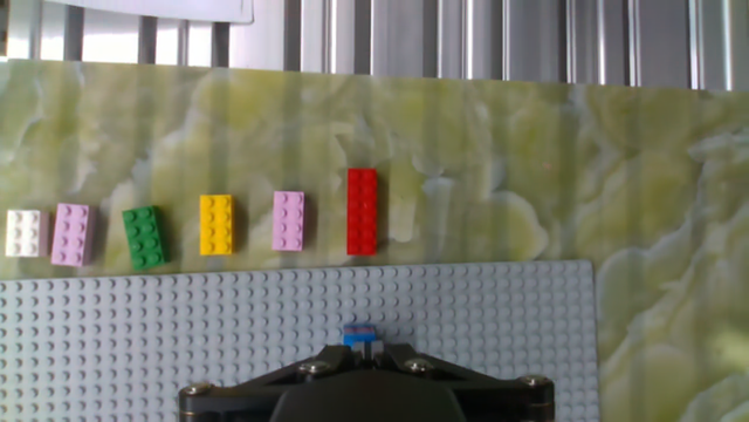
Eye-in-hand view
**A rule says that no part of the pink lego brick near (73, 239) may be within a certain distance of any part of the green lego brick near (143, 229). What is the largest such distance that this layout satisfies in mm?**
16 millimeters

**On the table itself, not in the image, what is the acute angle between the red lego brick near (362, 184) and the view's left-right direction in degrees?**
90°

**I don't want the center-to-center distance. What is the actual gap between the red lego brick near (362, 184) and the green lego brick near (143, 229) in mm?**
93 millimeters

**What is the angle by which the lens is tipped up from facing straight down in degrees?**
5°

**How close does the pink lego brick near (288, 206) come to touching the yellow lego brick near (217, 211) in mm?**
20 millimeters

